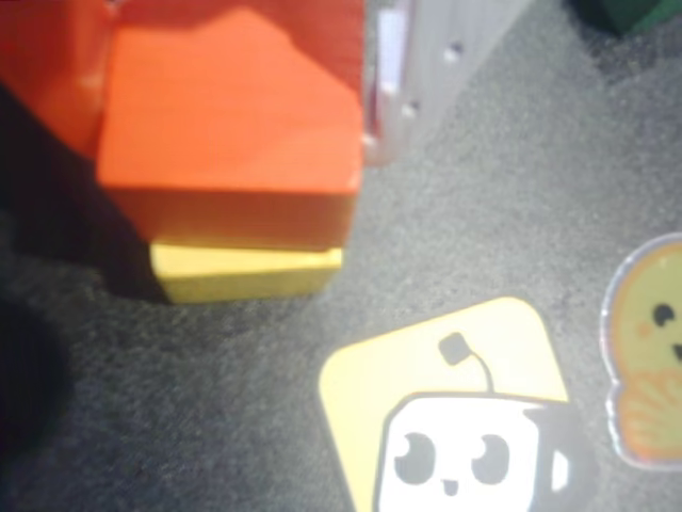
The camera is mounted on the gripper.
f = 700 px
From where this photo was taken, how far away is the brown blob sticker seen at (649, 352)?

Roughly 0.116 m.

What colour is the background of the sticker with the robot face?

The robot-face sticker has a yellow background.

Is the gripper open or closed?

Can't tell from this view

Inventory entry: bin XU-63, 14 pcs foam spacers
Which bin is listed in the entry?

Bin XU-63

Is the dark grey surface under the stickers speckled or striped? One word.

Speckled

